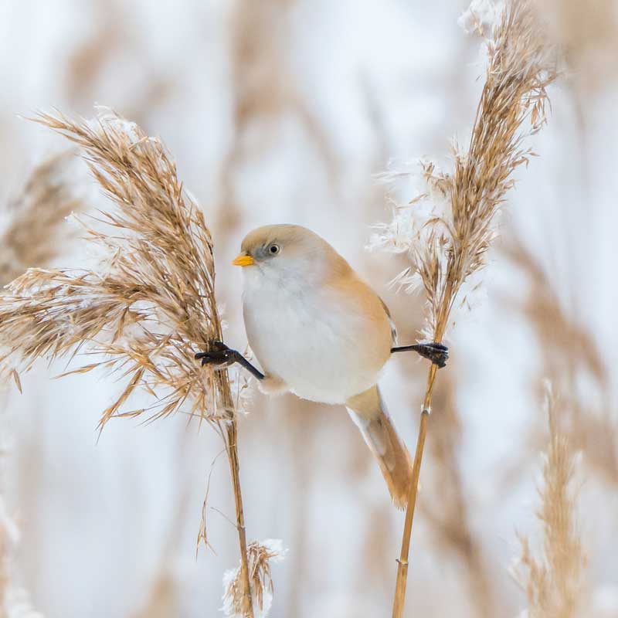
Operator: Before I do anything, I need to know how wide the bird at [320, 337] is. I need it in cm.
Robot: about 5.6 centimeters
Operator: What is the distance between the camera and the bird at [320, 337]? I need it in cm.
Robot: about 41.2 centimeters
